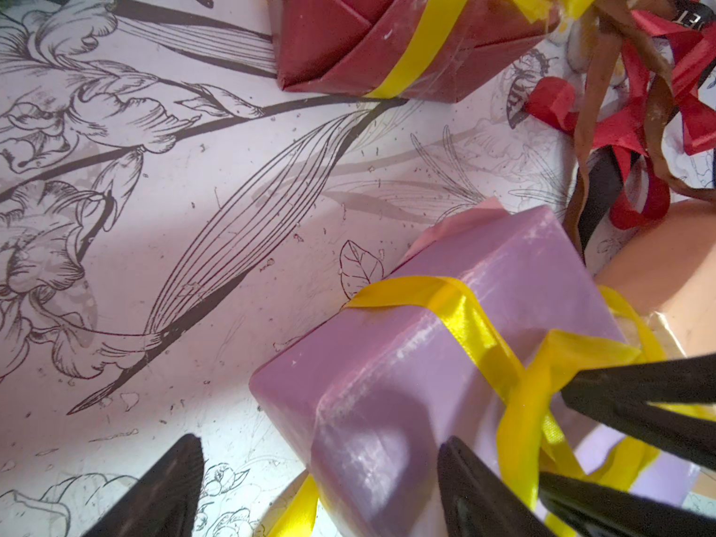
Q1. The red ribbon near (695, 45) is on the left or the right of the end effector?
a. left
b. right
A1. b

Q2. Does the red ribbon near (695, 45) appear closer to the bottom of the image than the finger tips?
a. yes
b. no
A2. b

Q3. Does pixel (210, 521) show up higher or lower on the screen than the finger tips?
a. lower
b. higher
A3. a

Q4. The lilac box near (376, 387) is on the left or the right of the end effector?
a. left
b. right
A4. b

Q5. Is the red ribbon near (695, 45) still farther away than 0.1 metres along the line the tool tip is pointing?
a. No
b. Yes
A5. b

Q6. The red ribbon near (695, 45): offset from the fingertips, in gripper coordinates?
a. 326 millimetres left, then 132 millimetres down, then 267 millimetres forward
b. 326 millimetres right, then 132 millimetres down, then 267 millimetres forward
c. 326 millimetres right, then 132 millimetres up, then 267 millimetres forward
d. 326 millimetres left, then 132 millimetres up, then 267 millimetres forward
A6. c

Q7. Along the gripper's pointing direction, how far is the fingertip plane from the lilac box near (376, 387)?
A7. 9 millimetres.

